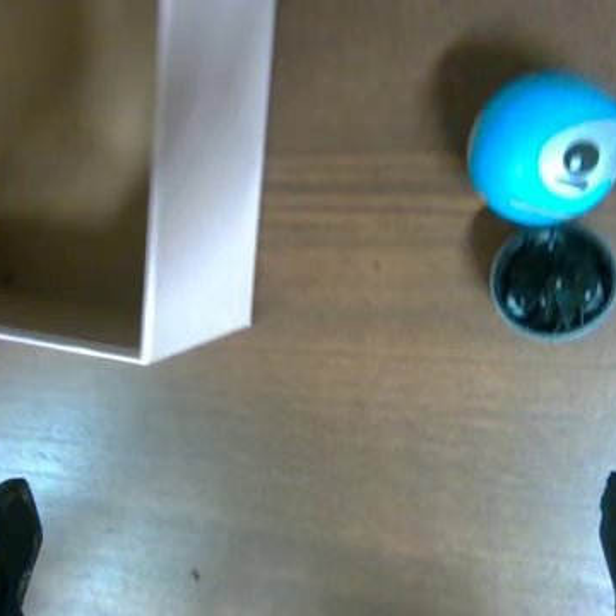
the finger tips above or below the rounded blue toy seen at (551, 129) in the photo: below
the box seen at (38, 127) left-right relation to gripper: left
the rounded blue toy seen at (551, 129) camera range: 7.9 inches
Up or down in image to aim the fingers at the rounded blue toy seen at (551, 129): up
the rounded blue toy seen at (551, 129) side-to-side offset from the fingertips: right: 3.5 inches
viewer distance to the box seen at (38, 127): 13.3 inches
